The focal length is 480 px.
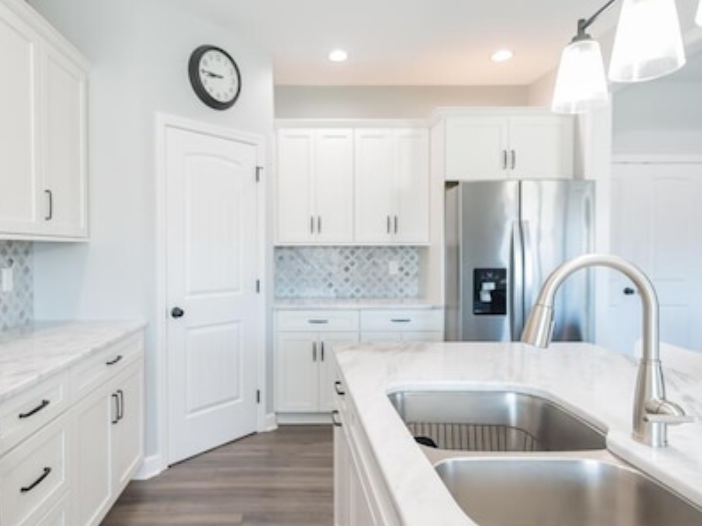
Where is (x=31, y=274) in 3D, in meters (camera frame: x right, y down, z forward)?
(-1.82, 0.06, 2.53)

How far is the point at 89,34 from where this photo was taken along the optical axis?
8.61ft

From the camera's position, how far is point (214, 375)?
3042mm

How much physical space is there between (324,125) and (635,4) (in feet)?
8.62

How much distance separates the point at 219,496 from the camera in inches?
97.6

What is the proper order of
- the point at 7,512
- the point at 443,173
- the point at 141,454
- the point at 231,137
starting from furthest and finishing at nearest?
1. the point at 443,173
2. the point at 231,137
3. the point at 141,454
4. the point at 7,512

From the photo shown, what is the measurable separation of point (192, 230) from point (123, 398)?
1.09 meters

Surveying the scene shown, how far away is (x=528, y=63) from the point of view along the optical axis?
4.02m

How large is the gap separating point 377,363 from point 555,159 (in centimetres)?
280

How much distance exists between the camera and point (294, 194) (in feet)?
12.5

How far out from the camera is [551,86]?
4038 millimetres

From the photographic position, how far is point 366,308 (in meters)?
3.65

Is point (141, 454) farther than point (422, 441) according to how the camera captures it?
Yes

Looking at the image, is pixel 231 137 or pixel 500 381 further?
pixel 231 137

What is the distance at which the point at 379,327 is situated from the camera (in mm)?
3654

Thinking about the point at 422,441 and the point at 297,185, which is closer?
the point at 422,441

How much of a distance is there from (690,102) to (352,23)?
3.51 metres

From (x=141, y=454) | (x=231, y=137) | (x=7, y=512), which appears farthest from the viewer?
(x=231, y=137)

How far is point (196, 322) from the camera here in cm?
291

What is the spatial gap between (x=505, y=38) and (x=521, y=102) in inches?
41.7

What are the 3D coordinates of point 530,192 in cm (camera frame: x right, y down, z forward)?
(120, -48, 351)

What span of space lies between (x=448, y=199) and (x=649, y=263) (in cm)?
233

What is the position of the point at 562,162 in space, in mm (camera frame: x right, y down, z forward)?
(1543, -752, 3858)
